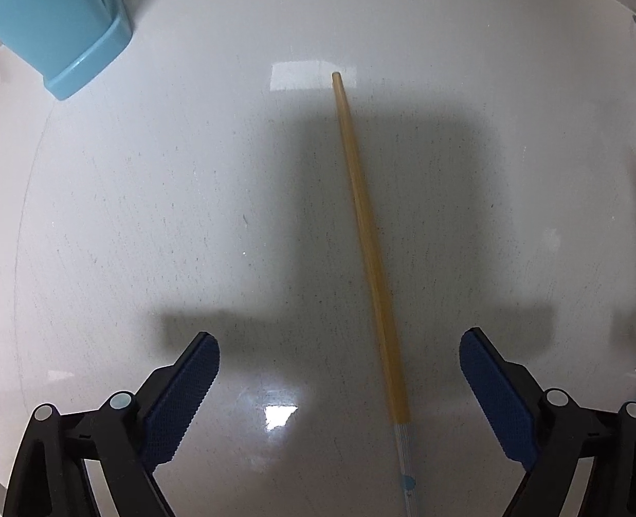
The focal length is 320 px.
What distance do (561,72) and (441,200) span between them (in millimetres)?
150

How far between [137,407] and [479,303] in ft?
0.436

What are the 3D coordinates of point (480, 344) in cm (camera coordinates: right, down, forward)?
(5.2, 2.9, 9.1)

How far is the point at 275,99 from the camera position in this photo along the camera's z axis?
143 millimetres

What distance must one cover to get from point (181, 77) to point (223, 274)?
0.390ft

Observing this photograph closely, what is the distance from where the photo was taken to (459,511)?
110 mm

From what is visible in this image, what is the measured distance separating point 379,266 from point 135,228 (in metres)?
0.117

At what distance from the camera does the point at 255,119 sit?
0.465ft

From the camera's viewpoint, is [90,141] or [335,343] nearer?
[335,343]

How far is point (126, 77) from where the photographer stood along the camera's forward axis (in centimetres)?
15.3

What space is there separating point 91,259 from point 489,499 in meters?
0.243

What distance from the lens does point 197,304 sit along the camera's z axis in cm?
13.1

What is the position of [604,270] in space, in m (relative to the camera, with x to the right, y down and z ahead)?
(0.158, 0.008, 0.122)

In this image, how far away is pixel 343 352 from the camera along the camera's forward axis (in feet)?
0.411

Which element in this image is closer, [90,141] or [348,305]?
[348,305]

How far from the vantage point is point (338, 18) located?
15.0cm

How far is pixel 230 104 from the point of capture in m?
0.144

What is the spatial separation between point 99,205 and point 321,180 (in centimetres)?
12.1

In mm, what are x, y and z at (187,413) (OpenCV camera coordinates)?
(-41, 48, 85)

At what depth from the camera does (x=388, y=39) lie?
14.6cm
